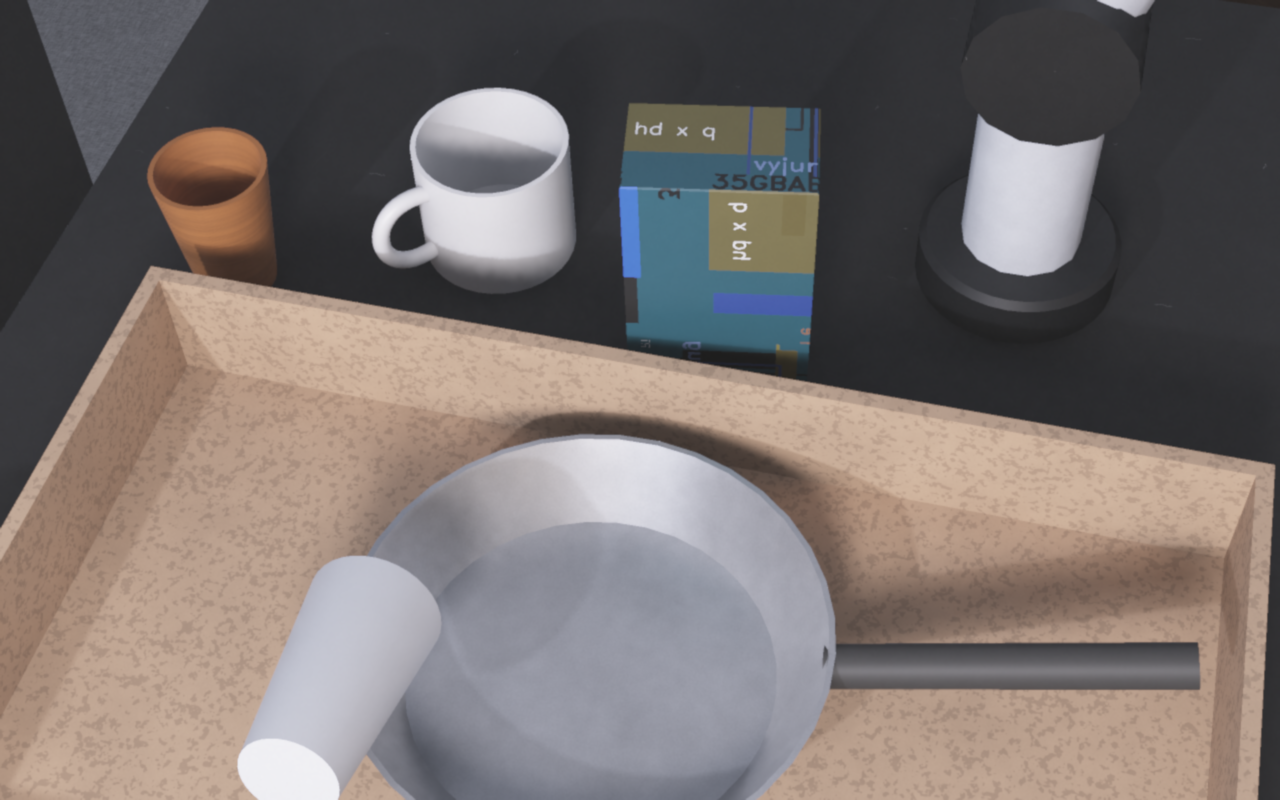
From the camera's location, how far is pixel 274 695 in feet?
2.612

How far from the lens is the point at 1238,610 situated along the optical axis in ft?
2.903

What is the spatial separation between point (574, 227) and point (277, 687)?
40.5 centimetres

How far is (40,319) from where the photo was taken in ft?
3.593

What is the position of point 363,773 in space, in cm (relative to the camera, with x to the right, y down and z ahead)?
(-13.4, 18.1, 89.8)

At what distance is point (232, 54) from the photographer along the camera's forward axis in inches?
48.88

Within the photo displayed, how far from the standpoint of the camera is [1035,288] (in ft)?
3.417

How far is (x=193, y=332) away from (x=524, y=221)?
19.6cm

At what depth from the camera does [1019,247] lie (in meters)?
1.032

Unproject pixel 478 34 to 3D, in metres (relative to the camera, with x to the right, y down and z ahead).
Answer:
(-0.109, -0.246, 1.247)

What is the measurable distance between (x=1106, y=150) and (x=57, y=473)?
65.8 centimetres

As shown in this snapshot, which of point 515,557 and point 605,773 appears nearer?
point 605,773

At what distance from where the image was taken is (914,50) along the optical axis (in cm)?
122.5

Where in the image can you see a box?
[721,234]

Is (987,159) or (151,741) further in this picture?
(987,159)

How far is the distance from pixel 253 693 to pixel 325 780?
16.0cm

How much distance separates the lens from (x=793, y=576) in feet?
3.034
